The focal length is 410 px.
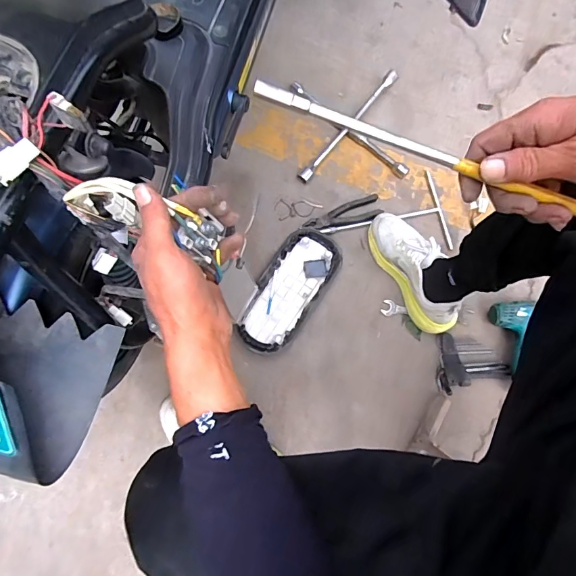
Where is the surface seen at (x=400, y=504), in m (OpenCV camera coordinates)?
(0.113, 0.216, 0.408)

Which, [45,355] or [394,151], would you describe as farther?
[394,151]

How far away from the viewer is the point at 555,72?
1026 millimetres

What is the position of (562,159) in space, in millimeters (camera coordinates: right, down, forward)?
(180, -85, 270)

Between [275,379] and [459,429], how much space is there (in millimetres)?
373

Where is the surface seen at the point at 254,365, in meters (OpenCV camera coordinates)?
(-0.068, 0.158, 0.832)

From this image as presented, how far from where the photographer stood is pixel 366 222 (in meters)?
0.910

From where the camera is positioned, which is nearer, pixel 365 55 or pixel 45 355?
pixel 45 355

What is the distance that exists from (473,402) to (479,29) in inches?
36.68

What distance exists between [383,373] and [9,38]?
0.754 meters

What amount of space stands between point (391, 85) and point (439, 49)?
196 mm

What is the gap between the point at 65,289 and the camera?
0.398 meters

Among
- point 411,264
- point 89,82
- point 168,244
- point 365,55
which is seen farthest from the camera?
point 365,55

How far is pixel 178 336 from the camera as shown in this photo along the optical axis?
0.302m

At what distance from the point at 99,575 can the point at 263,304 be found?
0.580 metres

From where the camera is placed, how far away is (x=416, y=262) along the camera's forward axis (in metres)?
0.792

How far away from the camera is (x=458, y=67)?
101.9cm

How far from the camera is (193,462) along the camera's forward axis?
294 mm

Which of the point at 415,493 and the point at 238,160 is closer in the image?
the point at 415,493

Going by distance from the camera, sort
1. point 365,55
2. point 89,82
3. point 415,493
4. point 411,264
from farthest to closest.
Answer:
point 365,55
point 411,264
point 415,493
point 89,82

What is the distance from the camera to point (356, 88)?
100.5 centimetres

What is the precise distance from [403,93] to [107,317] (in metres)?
0.874

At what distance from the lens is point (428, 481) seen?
0.439m
